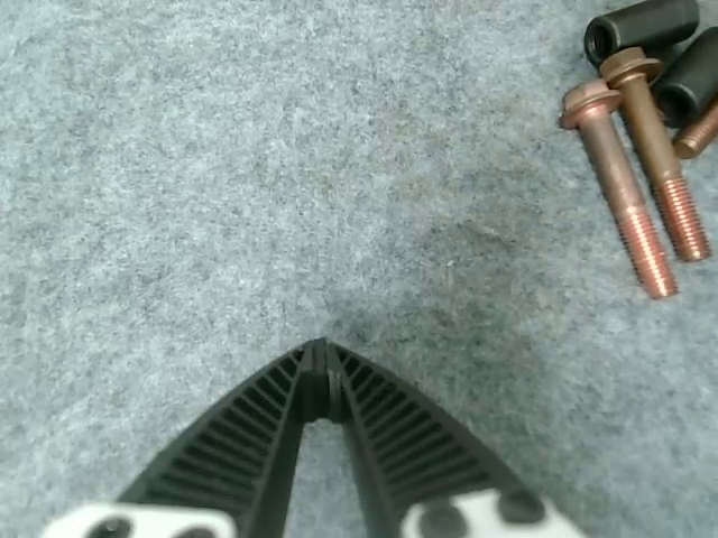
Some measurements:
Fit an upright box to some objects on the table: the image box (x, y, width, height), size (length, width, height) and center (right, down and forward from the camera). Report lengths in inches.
copper bolt: [561, 80, 117, 219]; [2.9, 0.6, 0.6]; [3.4, -1.0, 6.6] in
copper bolt: [600, 47, 111, 214]; [2.9, 0.6, 0.7]; [4.0, -1.5, 6.7] in

